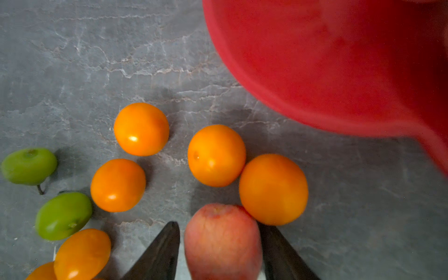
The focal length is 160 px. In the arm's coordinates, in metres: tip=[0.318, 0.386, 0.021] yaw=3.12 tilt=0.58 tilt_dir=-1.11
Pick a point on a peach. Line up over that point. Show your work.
Peach: at (221, 240)
Going straight down, the gripper lands at: (220, 229)
Error right in the picture ≈ 0.007 m
Error up in the picture ≈ 0.006 m (measured in the arm's xy plane; from this camera angle, the point appears below the landing spot)
Picture right, in the arm's axes = (cos(yaw), sin(yaw)) = (cos(3.12), sin(3.12)) = (-1.000, 0.022)
Picture up, in the arm's axes = (-sin(yaw), cos(yaw)) = (-0.022, -1.000)
Move = error right × picture right + error up × picture up = 0.007 × (-1.000, 0.022) + 0.006 × (-0.022, -1.000) = (-0.007, -0.006) m
Goal = tip + move = (0.318, 0.386) + (-0.007, -0.006) = (0.311, 0.380) m
Length of the move = √((-0.007)² + (-0.006)²) = 0.009 m
Already lined up (within 0.02 m)? 0.009 < 0.02, so yes
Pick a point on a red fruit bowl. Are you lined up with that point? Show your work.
Red fruit bowl: at (361, 53)
Going straight down, the gripper lands at: (220, 229)
Error right in the picture ≈ 0.073 m
Error up in the picture ≈ 0.091 m
Picture right, in the arm's axes = (cos(yaw), sin(yaw)) = (cos(3.12), sin(3.12)) = (-1.000, 0.022)
Picture up, in the arm's axes = (-sin(yaw), cos(yaw)) = (-0.022, -1.000)
Move = error right × picture right + error up × picture up = 0.073 × (-1.000, 0.022) + 0.091 × (-0.022, -1.000) = (-0.075, -0.089) m
Goal = tip + move = (0.318, 0.386) + (-0.075, -0.089) = (0.243, 0.297) m
Length of the move = √((-0.075)² + (-0.089)²) = 0.116 m
Lined up (within 0.02 m)? 0.116 ≥ 0.02, so no
